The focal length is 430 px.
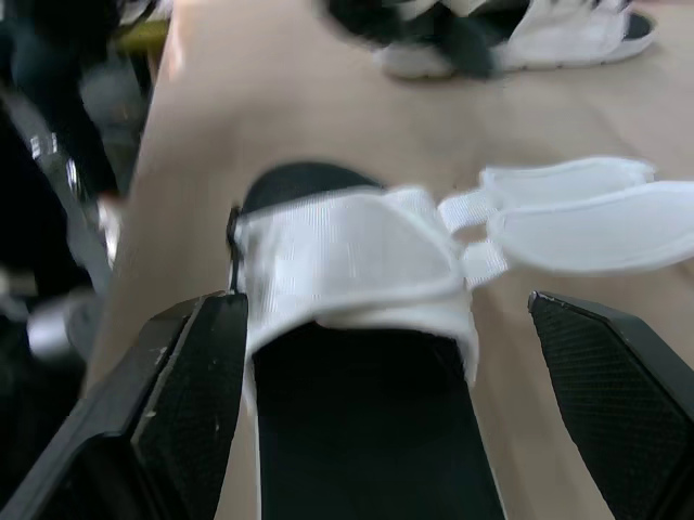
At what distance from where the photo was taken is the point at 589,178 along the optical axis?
197 mm

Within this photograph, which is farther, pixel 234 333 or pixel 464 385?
pixel 464 385

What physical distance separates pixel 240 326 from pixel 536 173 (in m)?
0.165

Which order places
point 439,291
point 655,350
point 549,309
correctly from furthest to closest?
point 439,291, point 549,309, point 655,350

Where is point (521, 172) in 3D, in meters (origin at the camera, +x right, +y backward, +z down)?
(0.081, -0.200, -0.042)

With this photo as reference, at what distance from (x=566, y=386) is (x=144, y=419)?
0.079 metres

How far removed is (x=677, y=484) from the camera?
0.060 m

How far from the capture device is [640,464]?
0.215ft

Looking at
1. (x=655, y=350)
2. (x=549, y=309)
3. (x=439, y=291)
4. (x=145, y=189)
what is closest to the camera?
(x=655, y=350)

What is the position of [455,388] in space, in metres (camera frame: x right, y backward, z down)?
(0.037, -0.148, 0.044)

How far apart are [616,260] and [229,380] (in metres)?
0.134

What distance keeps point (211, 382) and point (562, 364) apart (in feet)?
0.233

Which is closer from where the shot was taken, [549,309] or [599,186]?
[549,309]

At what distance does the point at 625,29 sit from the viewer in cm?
35.9

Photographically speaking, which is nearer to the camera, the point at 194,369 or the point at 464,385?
the point at 194,369

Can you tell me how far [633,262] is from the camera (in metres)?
0.145

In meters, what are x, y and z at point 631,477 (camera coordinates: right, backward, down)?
(0.046, -0.068, 0.035)

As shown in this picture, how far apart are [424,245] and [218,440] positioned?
0.340ft

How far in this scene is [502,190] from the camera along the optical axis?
0.190 m

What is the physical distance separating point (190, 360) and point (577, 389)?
0.073 m

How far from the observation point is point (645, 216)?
15.7 cm

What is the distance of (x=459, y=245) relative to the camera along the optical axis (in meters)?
0.164

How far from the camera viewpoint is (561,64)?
1.217 ft
